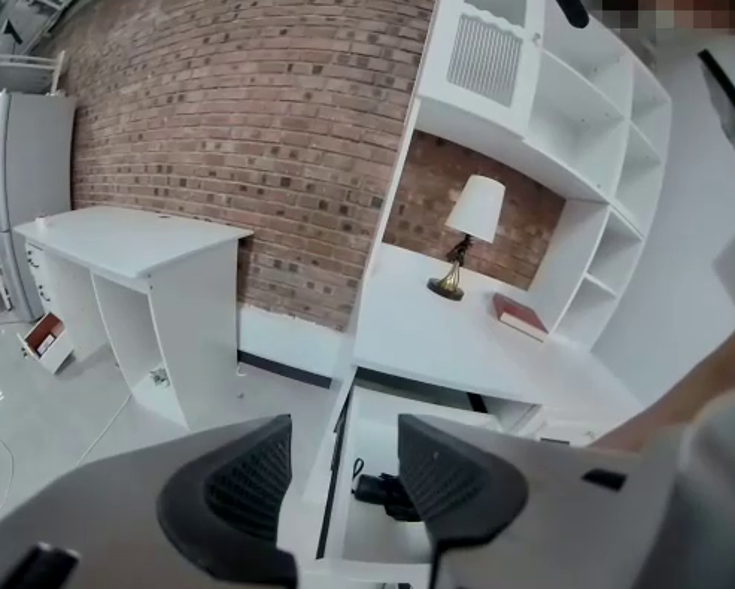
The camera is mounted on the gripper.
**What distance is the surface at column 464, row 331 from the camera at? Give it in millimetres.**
around 538mm

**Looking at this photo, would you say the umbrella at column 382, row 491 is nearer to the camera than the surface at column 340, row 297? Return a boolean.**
true

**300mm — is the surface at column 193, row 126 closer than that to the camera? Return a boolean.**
false

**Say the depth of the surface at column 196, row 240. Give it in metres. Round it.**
around 0.65m

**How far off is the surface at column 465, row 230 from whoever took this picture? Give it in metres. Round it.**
around 0.63m

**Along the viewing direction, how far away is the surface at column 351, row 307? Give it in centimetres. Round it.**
around 106cm

